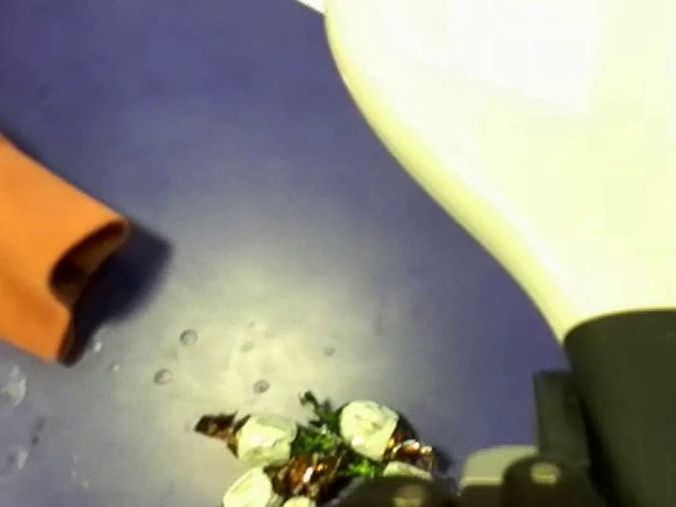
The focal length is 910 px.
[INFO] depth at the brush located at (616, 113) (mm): 157
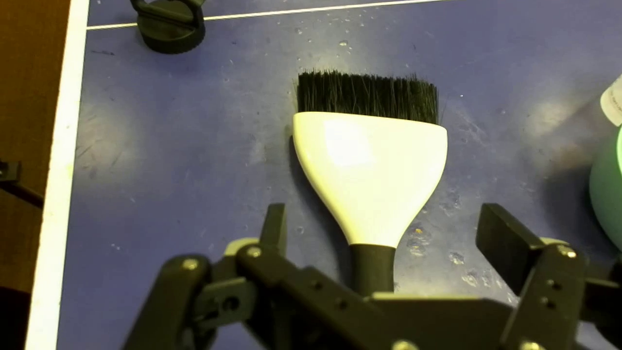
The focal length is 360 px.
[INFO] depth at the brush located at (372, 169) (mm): 304
